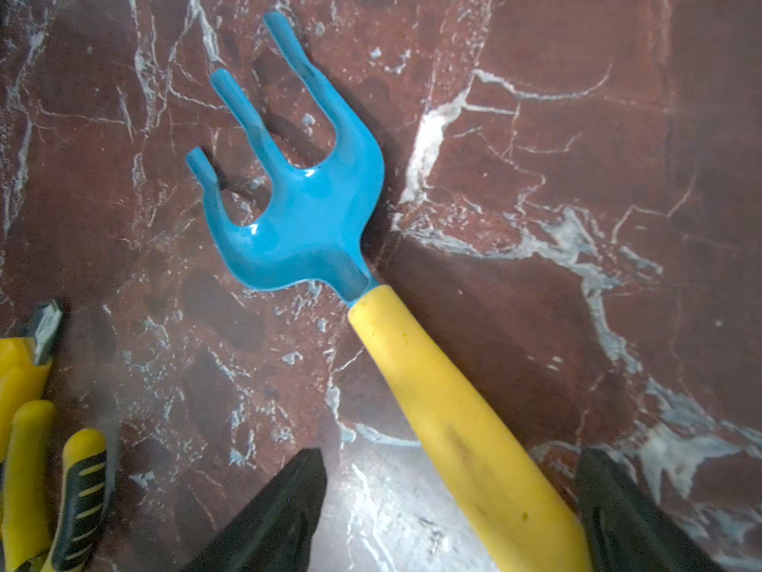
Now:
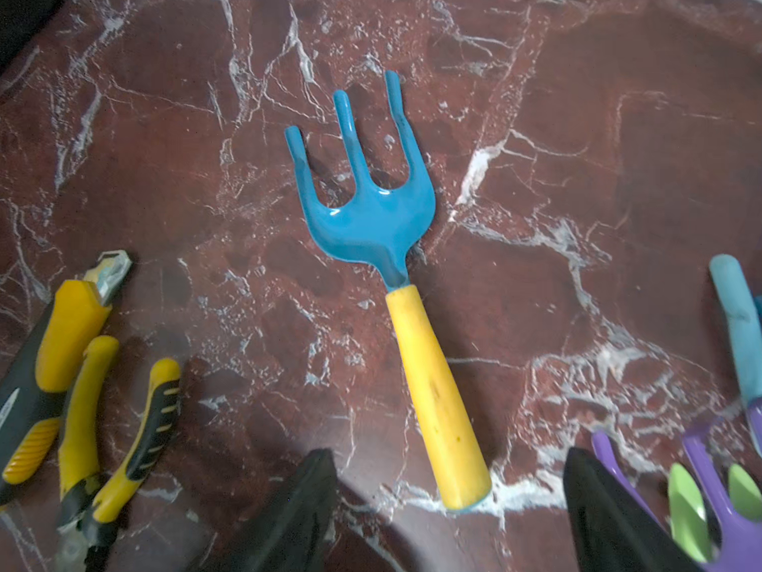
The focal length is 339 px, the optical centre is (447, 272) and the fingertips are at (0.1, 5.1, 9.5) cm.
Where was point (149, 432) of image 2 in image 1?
[69, 518]
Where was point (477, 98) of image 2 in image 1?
[422, 31]
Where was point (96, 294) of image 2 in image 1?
[29, 351]
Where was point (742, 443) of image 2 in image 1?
out of view
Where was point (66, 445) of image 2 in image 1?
[6, 524]
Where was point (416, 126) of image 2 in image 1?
[339, 89]
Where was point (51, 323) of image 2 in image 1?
out of view
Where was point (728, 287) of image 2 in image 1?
out of view
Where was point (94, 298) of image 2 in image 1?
[26, 357]
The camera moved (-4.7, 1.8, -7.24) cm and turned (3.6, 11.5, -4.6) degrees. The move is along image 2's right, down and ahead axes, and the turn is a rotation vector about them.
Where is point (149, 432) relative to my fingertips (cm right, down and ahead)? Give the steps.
Same point in image 1: (69, 518)
Lens distortion: small
Without the rotation = (69, 518) rotated by (-3.6, -11.5, 4.6) degrees = (-197, 598)
Disparity in x = -197 - 149 = -346 px
Pixels from centre = -197 - 447 = -644 px
Depth = (focal length · move right - pixels from centre · move ahead) / disparity = (339 · (-4.7) - (-644) · (-7.24)) / (-346) = (-1593.3 - 4662.56) / (-346) = -6255.86 / (-346) = 18.1 cm
Right of the camera ≈ -15.9 cm
Down from the camera ≈ 8.0 cm
Offset = (right, down, depth) - fingertips = (-15.9, 8.0, 18.1) - (0.1, 5.1, 9.5) = (-16.0, 2.9, 8.6) cm
If I closed now, would that point be between the fingertips? no
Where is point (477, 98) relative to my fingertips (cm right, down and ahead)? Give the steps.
Same point in image 1: (422, 31)
Lens distortion: small
Without the rotation = (422, 31) rotated by (-3.6, -11.5, 4.6) degrees = (373, 51)
Disparity in x = 373 - 477 = -104 px
Pixels from centre = 373 - 447 = -74 px
Depth = (focal length · move right - pixels from centre · move ahead) / disparity = (339 · (-4.7) - (-74) · (-7.24)) / (-104) = (-1593.3 - 535.76) / (-104) = -2129.06 / (-104) = 20.5 cm
Right of the camera ≈ 1.8 cm
Down from the camera ≈ -9.8 cm
Offset = (right, down, depth) - fingertips = (1.8, -9.8, 20.5) - (0.1, 5.1, 9.5) = (1.7, -14.9, 11.0) cm
If I closed now, would that point be between the fingertips? no
